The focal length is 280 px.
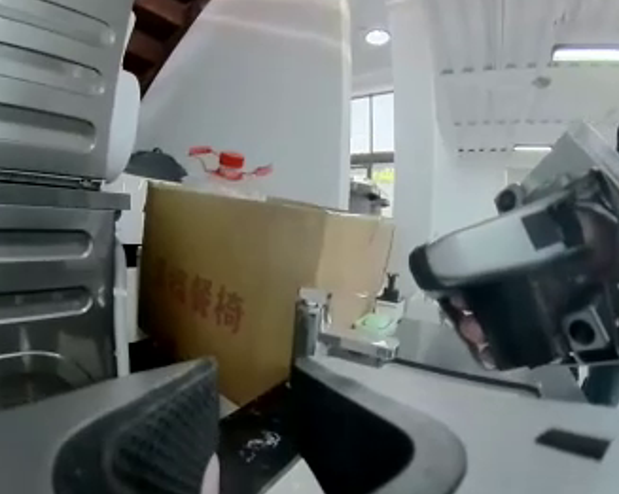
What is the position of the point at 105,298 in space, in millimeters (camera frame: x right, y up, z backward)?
(-348, -95, -413)

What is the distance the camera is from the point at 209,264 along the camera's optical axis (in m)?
0.576

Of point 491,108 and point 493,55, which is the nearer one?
point 493,55

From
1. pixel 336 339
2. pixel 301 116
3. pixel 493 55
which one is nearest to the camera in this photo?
pixel 336 339

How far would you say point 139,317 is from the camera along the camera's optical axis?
0.775 metres

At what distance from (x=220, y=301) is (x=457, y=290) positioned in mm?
507

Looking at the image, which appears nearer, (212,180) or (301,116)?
(212,180)

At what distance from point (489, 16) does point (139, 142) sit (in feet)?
9.955

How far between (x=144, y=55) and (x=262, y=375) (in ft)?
5.838

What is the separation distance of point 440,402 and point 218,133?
55.70 inches

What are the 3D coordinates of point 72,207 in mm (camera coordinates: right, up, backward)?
(-362, 58, -345)

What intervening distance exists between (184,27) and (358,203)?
4.578ft

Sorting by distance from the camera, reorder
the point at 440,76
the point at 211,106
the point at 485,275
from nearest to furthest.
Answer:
the point at 485,275
the point at 211,106
the point at 440,76

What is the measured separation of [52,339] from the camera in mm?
332

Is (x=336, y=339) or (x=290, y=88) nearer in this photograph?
(x=336, y=339)

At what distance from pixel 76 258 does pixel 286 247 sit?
35.3cm

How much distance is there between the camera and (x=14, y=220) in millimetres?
267

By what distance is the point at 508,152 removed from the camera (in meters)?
5.173

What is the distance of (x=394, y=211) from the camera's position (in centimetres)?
181.6

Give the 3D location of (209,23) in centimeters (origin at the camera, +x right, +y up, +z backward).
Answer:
(-55.6, 135.0, -135.1)

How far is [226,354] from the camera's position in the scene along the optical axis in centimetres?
57.0

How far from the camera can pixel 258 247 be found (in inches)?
20.38

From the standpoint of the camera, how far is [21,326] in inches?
11.34
